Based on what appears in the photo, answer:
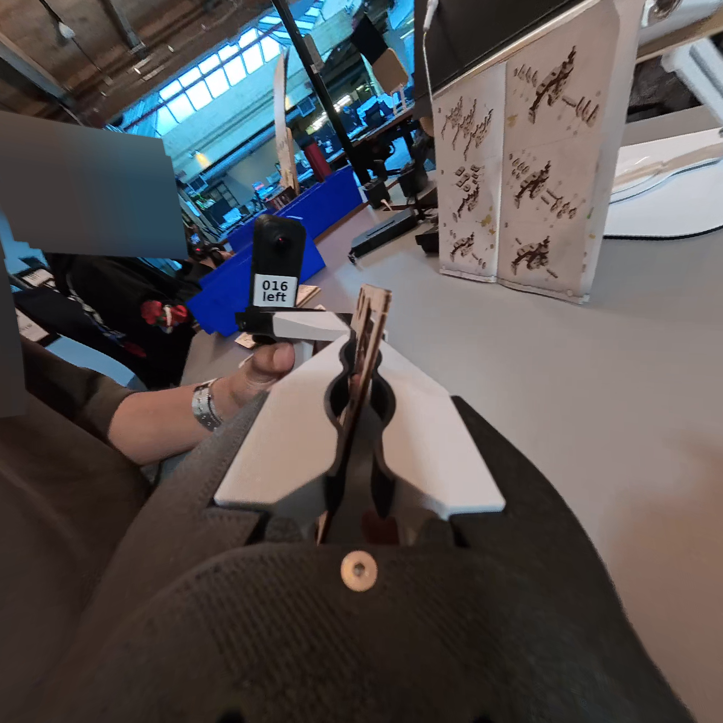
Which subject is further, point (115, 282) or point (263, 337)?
point (115, 282)

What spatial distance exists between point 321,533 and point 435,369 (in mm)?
151

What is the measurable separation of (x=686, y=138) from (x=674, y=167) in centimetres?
6.8

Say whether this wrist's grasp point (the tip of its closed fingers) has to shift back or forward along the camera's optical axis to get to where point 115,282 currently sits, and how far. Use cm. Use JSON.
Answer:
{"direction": "forward", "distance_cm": 77.4}

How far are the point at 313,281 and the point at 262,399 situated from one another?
57.2cm

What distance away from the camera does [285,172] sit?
1.24 metres

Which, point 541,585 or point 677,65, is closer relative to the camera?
point 541,585

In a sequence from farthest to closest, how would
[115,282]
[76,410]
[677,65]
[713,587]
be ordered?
[115,282]
[76,410]
[677,65]
[713,587]

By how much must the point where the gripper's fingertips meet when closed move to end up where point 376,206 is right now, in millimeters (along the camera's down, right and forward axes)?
(-388, 40, 633)

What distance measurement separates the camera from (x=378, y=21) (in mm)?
4999

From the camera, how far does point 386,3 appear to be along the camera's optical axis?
497.4 centimetres

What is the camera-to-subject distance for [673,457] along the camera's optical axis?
0.453 feet

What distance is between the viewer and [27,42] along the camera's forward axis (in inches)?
133.64

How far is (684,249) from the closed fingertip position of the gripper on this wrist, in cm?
24.5

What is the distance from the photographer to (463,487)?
0.07 meters

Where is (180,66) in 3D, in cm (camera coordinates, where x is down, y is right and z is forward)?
(-436.3, -268.4, 449.1)

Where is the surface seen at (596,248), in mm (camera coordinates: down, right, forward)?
(-78, 162, 209)

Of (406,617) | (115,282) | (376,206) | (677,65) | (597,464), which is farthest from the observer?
(115,282)

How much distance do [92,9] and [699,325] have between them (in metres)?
6.28

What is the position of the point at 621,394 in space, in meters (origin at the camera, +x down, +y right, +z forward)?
(0.018, 0.144, 0.168)

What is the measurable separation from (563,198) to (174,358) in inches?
45.91

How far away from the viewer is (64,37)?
3637 millimetres

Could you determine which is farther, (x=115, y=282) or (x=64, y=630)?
(x=115, y=282)

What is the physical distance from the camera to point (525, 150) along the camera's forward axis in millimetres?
227

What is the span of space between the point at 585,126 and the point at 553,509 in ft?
0.76

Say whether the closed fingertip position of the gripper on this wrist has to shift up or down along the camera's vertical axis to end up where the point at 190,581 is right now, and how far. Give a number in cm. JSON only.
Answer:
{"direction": "down", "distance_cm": 5.0}

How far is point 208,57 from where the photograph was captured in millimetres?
4623
